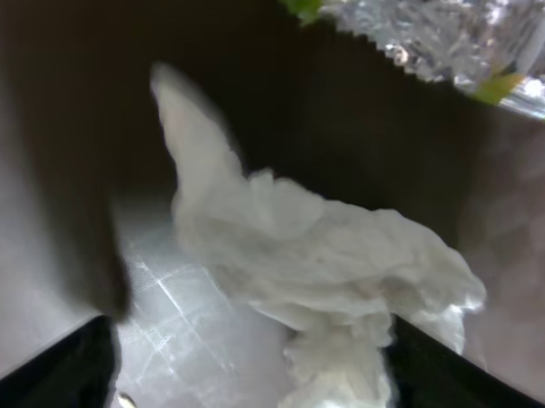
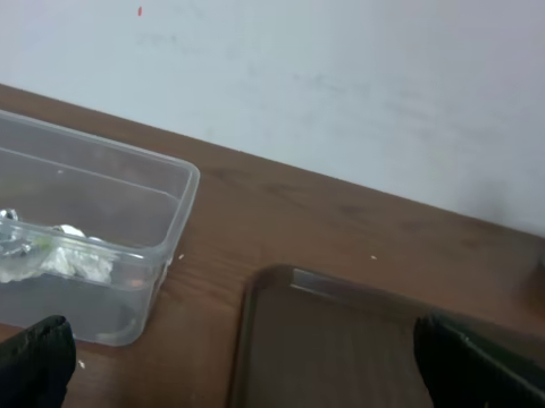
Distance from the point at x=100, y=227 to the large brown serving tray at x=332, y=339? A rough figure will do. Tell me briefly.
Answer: Estimated: 238 millimeters.
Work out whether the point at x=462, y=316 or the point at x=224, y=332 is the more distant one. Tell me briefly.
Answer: Looks like the point at x=462, y=316.
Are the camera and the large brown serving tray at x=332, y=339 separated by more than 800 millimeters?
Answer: No.
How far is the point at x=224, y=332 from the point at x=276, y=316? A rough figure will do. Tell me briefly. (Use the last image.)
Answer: 53 millimeters or so.
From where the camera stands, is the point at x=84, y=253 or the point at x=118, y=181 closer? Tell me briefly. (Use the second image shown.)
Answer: The point at x=84, y=253 is closer.
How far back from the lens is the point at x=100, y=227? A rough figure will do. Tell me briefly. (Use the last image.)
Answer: 341 millimeters.
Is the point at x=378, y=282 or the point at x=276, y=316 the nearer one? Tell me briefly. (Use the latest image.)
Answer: The point at x=276, y=316 is closest.
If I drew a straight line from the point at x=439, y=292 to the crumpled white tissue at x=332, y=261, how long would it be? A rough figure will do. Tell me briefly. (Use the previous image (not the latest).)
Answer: It comes to 30 millimeters.
